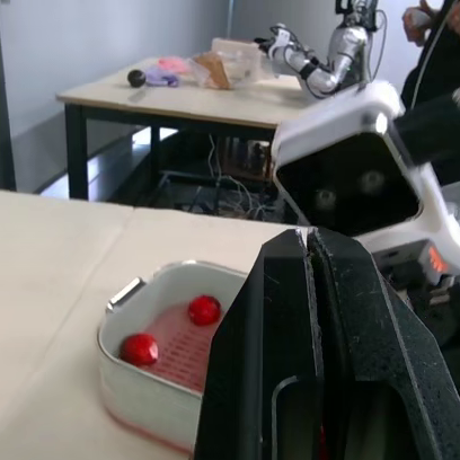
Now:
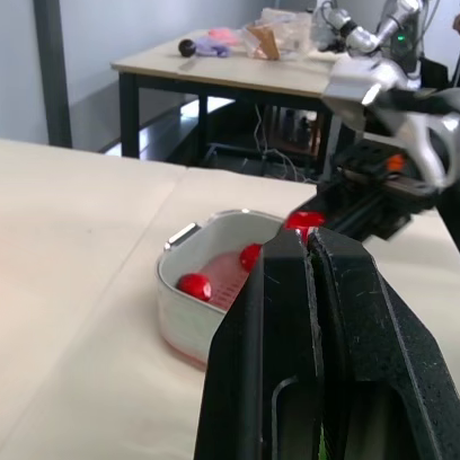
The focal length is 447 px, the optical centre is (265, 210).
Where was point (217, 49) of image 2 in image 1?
[167, 78]
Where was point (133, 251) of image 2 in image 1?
[75, 307]
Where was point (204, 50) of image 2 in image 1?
[154, 80]
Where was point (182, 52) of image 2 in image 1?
[131, 82]
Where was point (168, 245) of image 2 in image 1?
[110, 305]
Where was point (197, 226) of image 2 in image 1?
[142, 281]
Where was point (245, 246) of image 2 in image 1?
[194, 298]
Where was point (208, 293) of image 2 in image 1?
[154, 354]
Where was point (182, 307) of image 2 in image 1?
[124, 376]
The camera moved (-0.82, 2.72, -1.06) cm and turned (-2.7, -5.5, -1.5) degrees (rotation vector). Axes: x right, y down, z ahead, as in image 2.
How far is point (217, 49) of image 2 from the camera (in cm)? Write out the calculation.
Match in image 1: (167, 78)
Lens distortion: small
Without the rotation = (167, 78) rotated by (2.7, 5.5, 1.5) degrees = (214, 55)
Shift in y = 55 - 49 = 6 px, too small to triangulate
Estimated depth ≈ 148.1 cm
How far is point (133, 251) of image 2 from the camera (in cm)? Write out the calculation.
Match in image 1: (75, 307)
Lens distortion: small
Without the rotation = (75, 307) rotated by (2.7, 5.5, 1.5) degrees = (123, 278)
Shift in y = 278 - 251 = 27 px
Pixels from centre = 278 - 210 = 68 px
Depth = (focal length * move down - pixels from centre * move ahead) / shift = (447 * 2.72 - 68 * (-1.06)) / 27 = (1215.84 - (-72.08)) / 27 = 1287.92 / 27 = 47.7 cm
